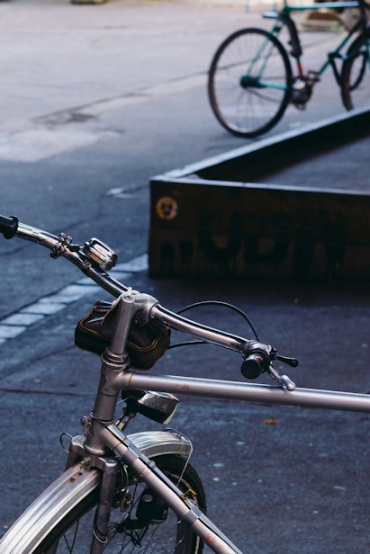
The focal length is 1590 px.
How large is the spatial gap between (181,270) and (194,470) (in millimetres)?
4331

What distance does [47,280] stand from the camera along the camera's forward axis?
7.84m

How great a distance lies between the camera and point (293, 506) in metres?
4.92

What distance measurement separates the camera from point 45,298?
7.51 metres

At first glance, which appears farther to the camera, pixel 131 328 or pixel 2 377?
pixel 2 377

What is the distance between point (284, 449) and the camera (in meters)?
5.46

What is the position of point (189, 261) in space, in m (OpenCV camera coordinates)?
(0.02, -0.08, 7.68)

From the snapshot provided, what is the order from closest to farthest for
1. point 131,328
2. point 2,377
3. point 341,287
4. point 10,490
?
point 131,328 < point 10,490 < point 2,377 < point 341,287

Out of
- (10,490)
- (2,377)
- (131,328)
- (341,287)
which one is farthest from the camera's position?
(341,287)

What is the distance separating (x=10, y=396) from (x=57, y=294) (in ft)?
5.15

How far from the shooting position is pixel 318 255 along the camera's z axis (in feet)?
24.9

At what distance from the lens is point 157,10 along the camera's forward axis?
2088cm

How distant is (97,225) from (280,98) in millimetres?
3481

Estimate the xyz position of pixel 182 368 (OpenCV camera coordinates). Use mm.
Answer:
(-11, 361, 6346)

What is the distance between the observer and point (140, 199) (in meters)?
9.49

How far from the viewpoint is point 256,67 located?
1157cm

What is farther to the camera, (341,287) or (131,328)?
(341,287)

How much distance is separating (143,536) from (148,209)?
19.6 ft

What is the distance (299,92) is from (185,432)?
6158 mm

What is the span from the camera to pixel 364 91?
43.2ft

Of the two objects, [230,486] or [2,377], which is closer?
[230,486]

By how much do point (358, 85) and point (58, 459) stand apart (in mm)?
7110

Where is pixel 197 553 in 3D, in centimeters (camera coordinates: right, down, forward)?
(3, 60, 351)
